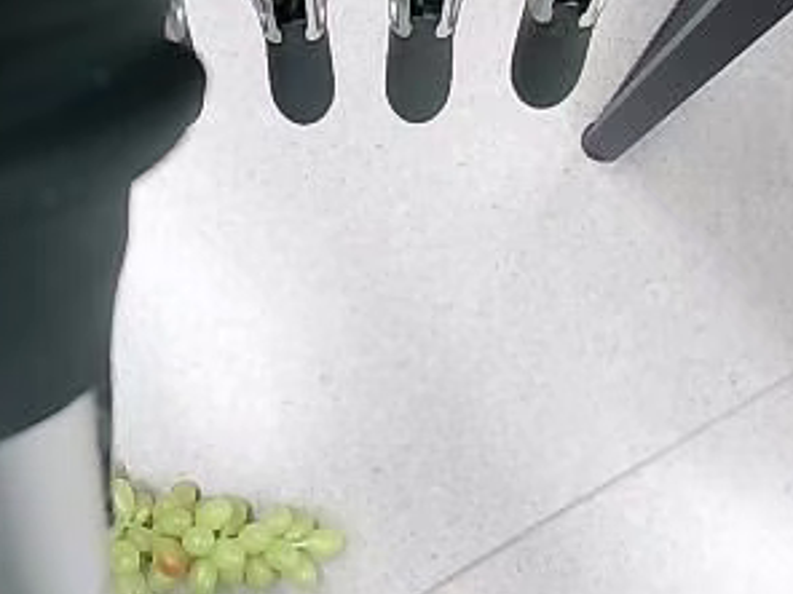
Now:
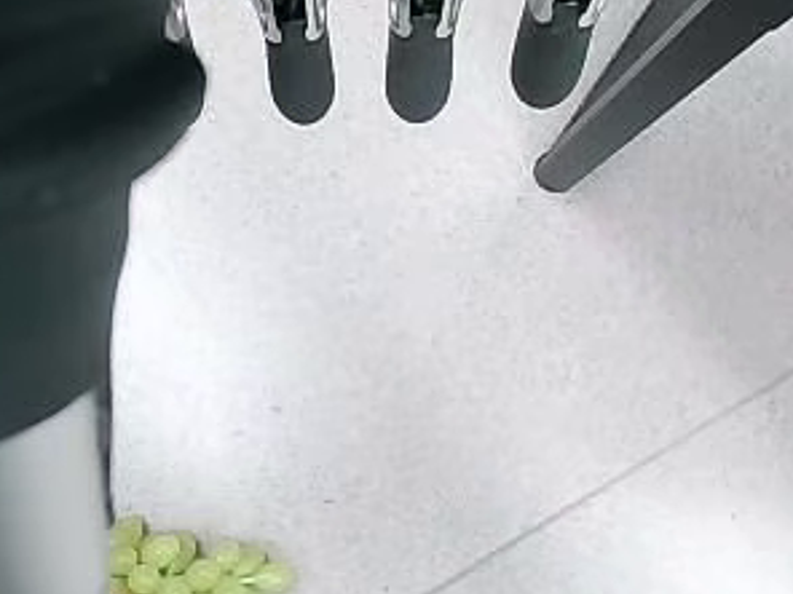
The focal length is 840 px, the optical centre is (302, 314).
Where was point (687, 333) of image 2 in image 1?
[739, 302]
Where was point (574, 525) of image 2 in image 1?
[624, 495]
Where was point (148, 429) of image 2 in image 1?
[198, 398]
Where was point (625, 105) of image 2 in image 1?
[673, 70]
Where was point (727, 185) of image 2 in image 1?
[780, 153]
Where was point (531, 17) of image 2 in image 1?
on the gripper
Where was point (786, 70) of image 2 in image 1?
out of view
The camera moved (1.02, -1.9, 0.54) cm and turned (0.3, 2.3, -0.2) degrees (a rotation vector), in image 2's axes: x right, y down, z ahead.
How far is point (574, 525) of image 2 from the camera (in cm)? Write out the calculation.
Same point in image 1: (624, 495)
Lens distortion: small
Without the rotation = (624, 495) rotated by (-0.3, -2.3, 0.2) degrees = (586, 498)
Parallax in y = 498 − 525 = -27 px
Pixels from centre = 498 − 314 = 184 px
Depth = (focal length × move down − pixels from centre × move ahead) / parallax = (840 × (-1.9) − 184 × 0.54) / (-27) = (-1596 − 99.36) / (-27) = -1695.36 / (-27) = 62.8 cm
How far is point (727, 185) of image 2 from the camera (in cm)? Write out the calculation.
Same point in image 1: (780, 153)
Lens distortion: small
Without the rotation = (780, 153) rotated by (-0.3, -2.3, 0.2) degrees = (736, 163)
Parallax in y = 163 − 185 = -22 px
Pixels from centre = 163 − 314 = -151 px
Depth = (focal length × move down − pixels from centre × move ahead) / parallax = (840 × (-1.9) − (-151) × 0.54) / (-22) = (-1596 − (-81.54)) / (-22) = -1514.46 / (-22) = 68.8 cm
